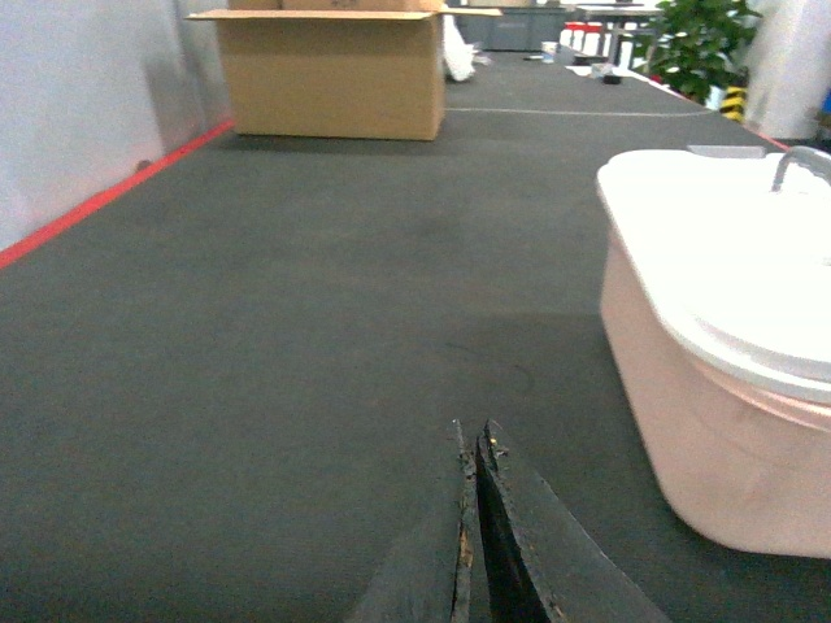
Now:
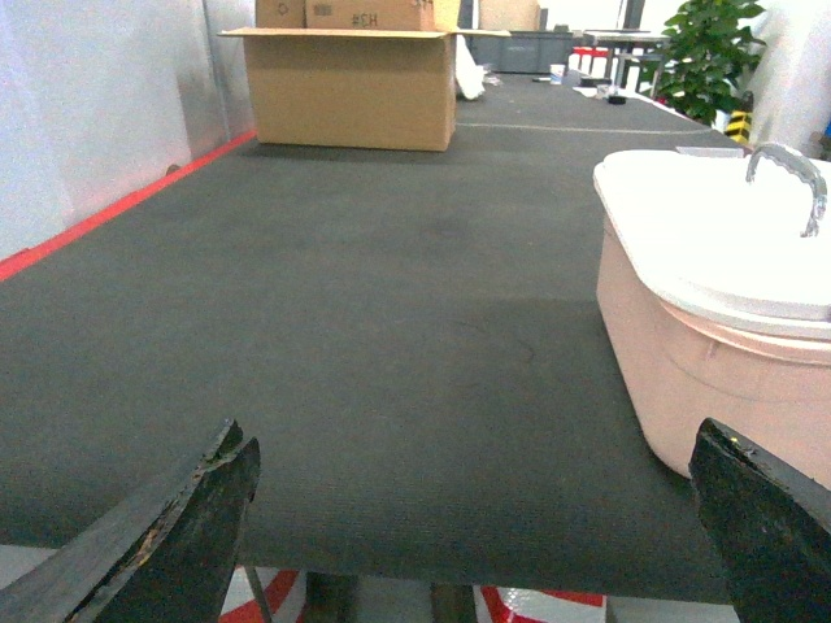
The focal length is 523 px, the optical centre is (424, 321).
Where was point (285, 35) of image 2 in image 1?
[259, 18]
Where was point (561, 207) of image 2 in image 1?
[558, 202]
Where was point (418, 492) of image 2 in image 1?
hidden
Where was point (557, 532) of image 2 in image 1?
hidden
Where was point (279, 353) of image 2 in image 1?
[251, 386]
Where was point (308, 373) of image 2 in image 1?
[282, 411]
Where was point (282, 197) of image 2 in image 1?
[259, 197]
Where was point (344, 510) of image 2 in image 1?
[321, 586]
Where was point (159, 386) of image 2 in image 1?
[113, 430]
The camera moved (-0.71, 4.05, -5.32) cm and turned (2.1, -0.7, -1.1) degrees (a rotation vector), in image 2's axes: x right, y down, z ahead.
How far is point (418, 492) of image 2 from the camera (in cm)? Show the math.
Match in image 1: hidden, so can't triangulate
Depth ≈ 37.9 cm
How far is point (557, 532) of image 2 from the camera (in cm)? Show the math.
Match in image 1: hidden, so can't triangulate
Depth ≈ 35.9 cm
